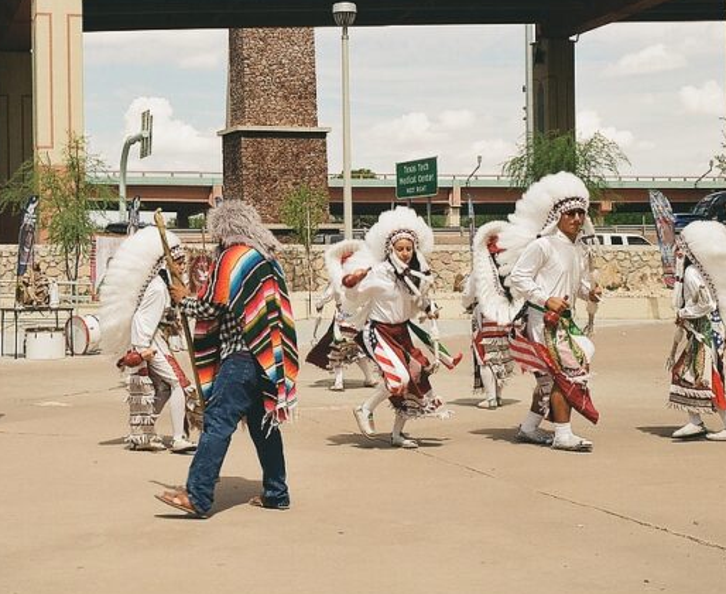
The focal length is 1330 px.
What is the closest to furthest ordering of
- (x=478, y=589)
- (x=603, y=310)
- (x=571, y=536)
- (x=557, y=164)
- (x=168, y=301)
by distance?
1. (x=478, y=589)
2. (x=571, y=536)
3. (x=168, y=301)
4. (x=603, y=310)
5. (x=557, y=164)

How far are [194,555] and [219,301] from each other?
177cm

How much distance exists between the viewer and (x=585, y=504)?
7.90 m

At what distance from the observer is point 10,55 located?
47.6 m

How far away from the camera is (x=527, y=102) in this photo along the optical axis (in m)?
71.0

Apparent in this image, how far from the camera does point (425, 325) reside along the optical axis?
35.4 feet

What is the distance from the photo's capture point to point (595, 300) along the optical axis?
35.8 ft

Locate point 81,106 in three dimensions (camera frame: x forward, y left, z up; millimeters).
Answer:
(34825, 7497, 5050)

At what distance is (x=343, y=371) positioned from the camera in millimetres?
15999

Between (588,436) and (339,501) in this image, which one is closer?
(339,501)

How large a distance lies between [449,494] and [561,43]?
43801mm

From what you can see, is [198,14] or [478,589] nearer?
[478,589]

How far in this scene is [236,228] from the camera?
7.94 metres

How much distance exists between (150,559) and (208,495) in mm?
965

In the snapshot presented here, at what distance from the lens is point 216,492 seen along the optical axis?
27.5ft

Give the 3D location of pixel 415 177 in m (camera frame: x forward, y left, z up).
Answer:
(28.01, -1.11, 2.52)

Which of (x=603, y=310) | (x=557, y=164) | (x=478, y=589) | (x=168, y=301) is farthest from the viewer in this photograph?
(x=557, y=164)

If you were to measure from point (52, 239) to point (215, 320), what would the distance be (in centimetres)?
2721

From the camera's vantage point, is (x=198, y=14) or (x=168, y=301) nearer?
(x=168, y=301)

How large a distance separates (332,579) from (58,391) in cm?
939

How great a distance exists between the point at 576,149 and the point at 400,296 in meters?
38.9

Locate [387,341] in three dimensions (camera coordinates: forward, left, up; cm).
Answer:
(1022, -19, -34)

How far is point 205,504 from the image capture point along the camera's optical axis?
290 inches
